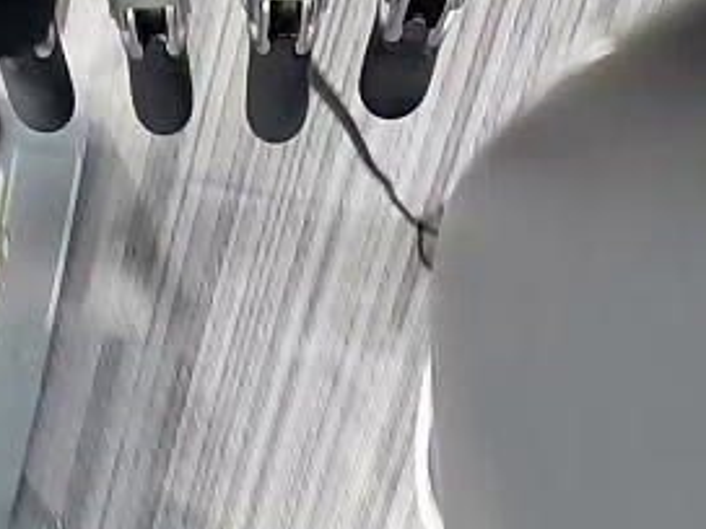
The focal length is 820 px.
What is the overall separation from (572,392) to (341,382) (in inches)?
17.98

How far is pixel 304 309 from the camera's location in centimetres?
60.9

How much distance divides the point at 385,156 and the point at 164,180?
0.543 feet

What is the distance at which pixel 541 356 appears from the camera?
0.550ft

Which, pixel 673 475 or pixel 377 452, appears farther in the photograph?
pixel 377 452

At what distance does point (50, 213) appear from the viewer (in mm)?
575

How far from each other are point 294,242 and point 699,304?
0.472 m

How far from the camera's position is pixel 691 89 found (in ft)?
0.533

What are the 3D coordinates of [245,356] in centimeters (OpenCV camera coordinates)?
(-8.1, 7.0, 61.9)

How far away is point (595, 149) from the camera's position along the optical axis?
17.4cm

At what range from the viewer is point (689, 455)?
13.8 cm

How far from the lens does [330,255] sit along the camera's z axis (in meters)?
0.603

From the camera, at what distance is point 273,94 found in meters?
0.175

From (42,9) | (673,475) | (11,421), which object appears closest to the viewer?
(42,9)

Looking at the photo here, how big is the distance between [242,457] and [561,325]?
496 mm

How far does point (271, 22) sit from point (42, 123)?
0.049 m

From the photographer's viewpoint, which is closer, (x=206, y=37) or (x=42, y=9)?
(x=42, y=9)

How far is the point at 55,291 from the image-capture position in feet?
1.974

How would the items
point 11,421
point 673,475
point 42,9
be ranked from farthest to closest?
1. point 11,421
2. point 673,475
3. point 42,9

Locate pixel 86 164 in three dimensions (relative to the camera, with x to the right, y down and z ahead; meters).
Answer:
(-0.207, -0.079, 0.623)

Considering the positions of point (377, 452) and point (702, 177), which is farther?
point (377, 452)

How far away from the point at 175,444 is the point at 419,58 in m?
0.530

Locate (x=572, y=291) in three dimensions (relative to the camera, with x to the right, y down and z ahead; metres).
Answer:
(0.040, 0.006, 0.166)
